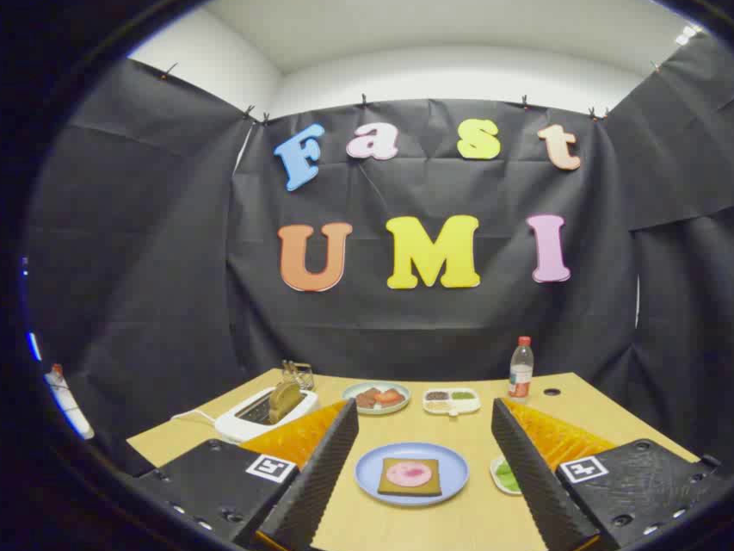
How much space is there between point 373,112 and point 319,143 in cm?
31.2

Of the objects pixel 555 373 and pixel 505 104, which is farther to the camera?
pixel 505 104

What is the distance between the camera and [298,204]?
1166 millimetres

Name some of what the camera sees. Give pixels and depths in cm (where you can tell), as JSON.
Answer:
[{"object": "blue plate", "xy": [453, 463], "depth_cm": 37.9}, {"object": "white divided dish", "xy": [452, 400], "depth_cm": 68.0}, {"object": "white toaster", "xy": [249, 420], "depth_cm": 34.6}, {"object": "leafy greens", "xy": [508, 476]}, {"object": "clear bottle", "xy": [520, 368]}, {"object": "browned toaster slice", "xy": [284, 400], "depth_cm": 40.3}]

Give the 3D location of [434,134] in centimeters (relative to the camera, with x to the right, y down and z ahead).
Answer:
(26.1, -72.3, 106.0)

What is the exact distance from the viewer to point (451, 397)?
70.6 cm

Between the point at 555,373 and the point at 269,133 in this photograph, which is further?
the point at 269,133

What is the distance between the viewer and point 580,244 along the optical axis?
0.883 m

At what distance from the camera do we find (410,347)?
1.022 m

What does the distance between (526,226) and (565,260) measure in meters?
0.231

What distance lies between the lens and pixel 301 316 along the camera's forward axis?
110.5cm

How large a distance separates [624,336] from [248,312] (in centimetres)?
163.4

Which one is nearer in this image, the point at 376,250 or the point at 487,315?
the point at 487,315

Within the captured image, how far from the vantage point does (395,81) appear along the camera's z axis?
3.710ft

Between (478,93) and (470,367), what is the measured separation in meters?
1.480

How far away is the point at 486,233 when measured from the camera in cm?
99.8

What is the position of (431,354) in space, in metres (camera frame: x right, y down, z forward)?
(0.236, 0.347, 1.004)

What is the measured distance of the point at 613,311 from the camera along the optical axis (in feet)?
2.589
